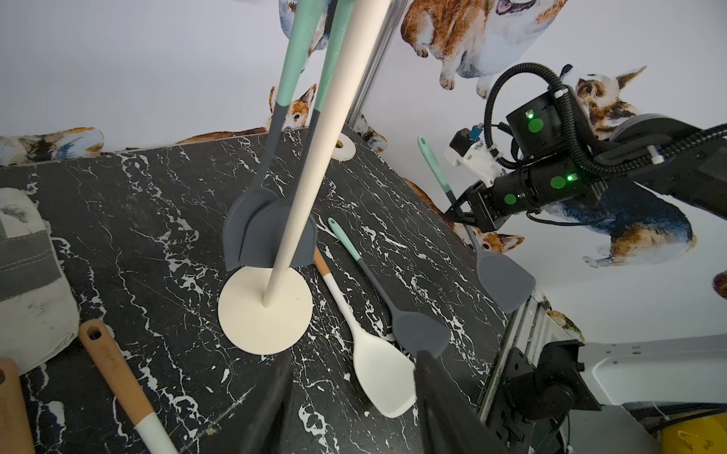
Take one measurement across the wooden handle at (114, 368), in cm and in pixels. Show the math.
True size: about 12.0 cm
Edge pixels: (85, 321), (144, 417)
Size in pixels = sqrt((144 - 85)^2 + (417 - 321)^2) = 113 px
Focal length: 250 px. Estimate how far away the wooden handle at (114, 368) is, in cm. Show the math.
Distance from the camera = focal length * true size / size in pixels = 250 * 12.0 / 113 = 26.5 cm
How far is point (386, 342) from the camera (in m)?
0.413
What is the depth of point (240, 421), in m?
0.063
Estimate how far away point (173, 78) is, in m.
0.446
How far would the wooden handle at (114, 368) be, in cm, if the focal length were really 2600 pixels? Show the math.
Distance from the camera = focal length * true size / size in pixels = 2600 * 12.0 / 113 = 276.1 cm
